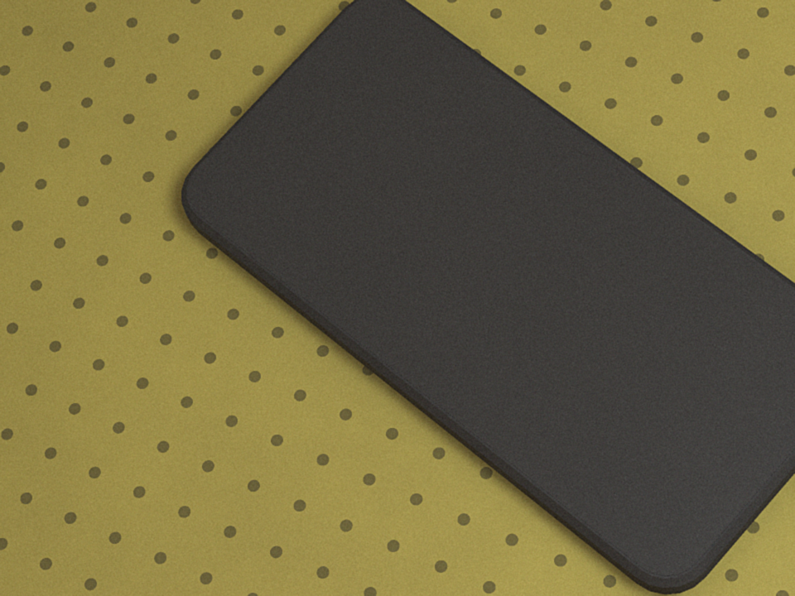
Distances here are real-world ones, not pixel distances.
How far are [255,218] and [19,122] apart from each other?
65mm

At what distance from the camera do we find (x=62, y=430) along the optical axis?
549 mm

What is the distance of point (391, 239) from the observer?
54.6cm

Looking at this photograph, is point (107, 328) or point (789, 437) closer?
point (789, 437)

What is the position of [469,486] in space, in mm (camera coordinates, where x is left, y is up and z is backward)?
(-15, -39, -531)

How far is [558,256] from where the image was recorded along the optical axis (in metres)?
0.539

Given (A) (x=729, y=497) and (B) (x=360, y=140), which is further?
(B) (x=360, y=140)

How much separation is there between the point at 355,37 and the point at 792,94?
0.097 m

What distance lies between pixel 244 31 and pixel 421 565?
0.134 m

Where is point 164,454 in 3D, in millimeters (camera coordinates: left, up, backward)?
(50, -34, -543)

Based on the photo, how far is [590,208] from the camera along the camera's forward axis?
543 mm

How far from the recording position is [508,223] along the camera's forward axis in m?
0.544

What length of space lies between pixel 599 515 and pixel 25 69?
173mm

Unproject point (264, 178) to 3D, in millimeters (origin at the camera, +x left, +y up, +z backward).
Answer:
(29, 26, -556)

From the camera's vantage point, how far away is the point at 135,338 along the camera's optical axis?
555 mm

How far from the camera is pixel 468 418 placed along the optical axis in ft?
1.733

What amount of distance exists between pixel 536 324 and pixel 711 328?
0.037 metres

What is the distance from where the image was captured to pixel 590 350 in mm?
530

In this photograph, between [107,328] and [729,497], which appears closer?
[729,497]

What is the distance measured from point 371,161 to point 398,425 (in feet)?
0.194

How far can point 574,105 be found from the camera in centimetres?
56.2
